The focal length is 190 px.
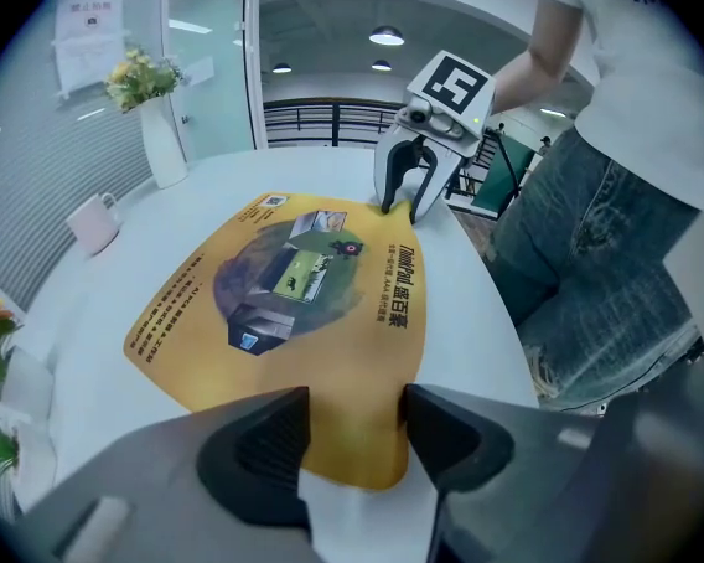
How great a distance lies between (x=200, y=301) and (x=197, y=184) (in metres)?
0.384

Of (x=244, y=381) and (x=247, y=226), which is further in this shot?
(x=247, y=226)

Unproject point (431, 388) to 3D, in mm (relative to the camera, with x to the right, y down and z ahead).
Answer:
(40, 54, 81)

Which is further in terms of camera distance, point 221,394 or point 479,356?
point 479,356

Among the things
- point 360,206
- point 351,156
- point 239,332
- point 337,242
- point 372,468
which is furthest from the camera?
point 351,156

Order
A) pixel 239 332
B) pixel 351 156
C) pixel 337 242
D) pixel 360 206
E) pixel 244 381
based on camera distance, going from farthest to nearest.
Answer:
pixel 351 156, pixel 360 206, pixel 337 242, pixel 239 332, pixel 244 381

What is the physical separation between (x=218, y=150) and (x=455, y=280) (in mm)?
2120

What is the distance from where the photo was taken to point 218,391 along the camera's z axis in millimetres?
95

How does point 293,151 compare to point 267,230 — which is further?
point 293,151

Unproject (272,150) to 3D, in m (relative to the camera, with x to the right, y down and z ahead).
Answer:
(-0.251, -0.415, 0.506)

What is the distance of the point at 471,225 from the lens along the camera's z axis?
1.780m

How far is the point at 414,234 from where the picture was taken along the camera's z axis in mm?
217

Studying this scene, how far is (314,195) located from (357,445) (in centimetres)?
30.2

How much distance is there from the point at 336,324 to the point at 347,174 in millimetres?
327

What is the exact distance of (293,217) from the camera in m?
0.228

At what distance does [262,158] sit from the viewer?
447 mm

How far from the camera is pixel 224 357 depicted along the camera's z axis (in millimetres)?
110

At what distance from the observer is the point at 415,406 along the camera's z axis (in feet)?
0.258

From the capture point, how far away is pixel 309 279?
0.161 m

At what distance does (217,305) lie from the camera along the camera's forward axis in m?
0.137

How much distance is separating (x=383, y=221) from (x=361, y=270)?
0.315 ft

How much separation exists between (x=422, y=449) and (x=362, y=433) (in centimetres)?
3.6

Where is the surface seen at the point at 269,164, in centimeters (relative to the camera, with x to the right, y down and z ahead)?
(-20.0, -28.8, 40.0)
